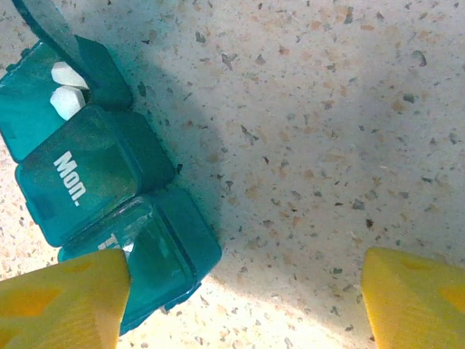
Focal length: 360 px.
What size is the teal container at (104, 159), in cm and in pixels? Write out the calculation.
Physical size ≈ 4.3 cm
Edge pixels: (27, 202), (152, 130)
Size in pixels = √((152 − 27)² + (202 − 130)²) = 144 px
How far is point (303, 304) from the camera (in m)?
0.103
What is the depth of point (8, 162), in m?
0.141
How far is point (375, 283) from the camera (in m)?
0.085
